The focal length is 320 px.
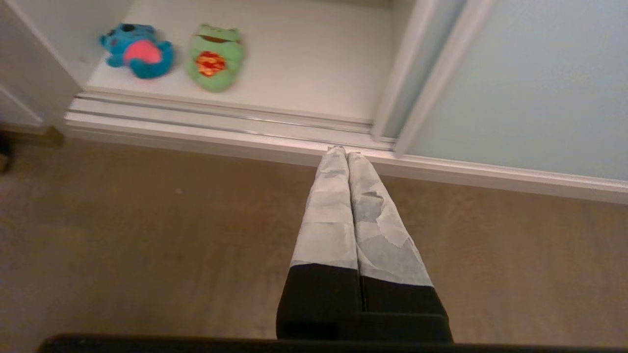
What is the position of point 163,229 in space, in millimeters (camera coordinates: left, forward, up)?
(333, 693, -111)

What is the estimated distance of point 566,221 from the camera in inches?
30.07

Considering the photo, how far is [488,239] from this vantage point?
73.2cm

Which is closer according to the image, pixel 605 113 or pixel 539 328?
pixel 605 113

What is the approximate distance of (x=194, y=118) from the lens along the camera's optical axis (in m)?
0.741

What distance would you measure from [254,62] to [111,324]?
659mm

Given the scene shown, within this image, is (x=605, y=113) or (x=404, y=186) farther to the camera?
(x=404, y=186)

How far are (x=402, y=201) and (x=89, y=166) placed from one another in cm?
74.7

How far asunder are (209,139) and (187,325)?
0.396 m

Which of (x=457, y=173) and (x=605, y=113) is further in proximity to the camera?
(x=457, y=173)

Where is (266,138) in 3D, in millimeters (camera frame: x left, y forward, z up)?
(112, 733, 93)

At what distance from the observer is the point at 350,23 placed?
0.900 metres

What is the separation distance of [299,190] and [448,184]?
1.217 ft

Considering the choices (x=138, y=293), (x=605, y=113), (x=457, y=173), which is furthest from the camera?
(x=457, y=173)

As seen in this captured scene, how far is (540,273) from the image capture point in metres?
0.706

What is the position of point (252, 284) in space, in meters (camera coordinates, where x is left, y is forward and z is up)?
(0.129, 0.656, -0.220)

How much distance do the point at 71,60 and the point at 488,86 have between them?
86.0 cm

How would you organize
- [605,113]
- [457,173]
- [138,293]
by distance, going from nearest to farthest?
[605,113]
[138,293]
[457,173]

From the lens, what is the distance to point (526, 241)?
2.414 feet

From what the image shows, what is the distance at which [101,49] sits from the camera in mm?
782

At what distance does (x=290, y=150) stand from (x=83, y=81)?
1.710ft

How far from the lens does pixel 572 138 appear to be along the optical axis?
1.970ft

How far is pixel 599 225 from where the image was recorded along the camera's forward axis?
2.515 ft
